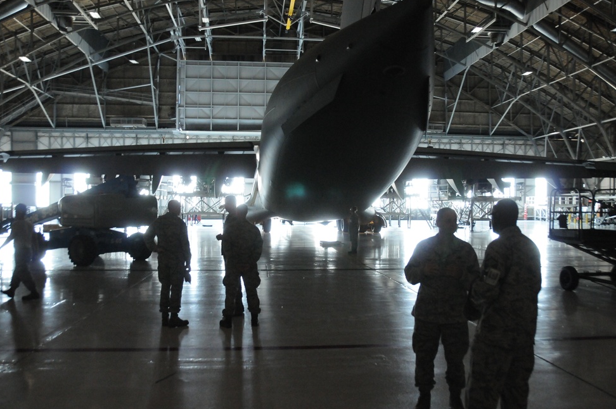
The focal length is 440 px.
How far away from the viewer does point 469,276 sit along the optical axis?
3238 millimetres

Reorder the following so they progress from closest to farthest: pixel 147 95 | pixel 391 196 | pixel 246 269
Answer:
pixel 246 269 → pixel 391 196 → pixel 147 95

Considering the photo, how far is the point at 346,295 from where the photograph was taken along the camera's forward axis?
7.33m

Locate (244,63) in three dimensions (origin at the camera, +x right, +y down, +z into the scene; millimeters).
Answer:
(-5076, -11240, 35381)

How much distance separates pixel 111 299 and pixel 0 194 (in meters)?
37.1

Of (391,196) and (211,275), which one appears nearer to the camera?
(211,275)

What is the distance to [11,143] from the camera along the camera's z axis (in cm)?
3765

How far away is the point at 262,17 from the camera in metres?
31.0

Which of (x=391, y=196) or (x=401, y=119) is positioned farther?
(x=391, y=196)

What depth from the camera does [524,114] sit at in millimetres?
40453

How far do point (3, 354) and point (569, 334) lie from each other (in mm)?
6137

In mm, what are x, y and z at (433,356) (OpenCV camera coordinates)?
(900, 1096, 3181)

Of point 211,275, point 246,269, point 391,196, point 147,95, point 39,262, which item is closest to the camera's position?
point 246,269

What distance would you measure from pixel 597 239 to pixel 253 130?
3012 cm

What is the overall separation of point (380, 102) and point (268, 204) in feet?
19.4

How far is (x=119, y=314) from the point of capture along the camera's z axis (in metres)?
6.07

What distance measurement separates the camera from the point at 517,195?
4715 centimetres

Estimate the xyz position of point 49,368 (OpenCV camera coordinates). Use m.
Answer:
(-2.35, 1.50, 4.05)

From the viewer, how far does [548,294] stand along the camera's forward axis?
755 centimetres

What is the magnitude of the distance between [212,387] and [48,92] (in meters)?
38.6

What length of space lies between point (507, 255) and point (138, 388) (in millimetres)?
2995

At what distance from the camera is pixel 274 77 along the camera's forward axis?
3546 cm

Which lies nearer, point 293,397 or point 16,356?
point 293,397
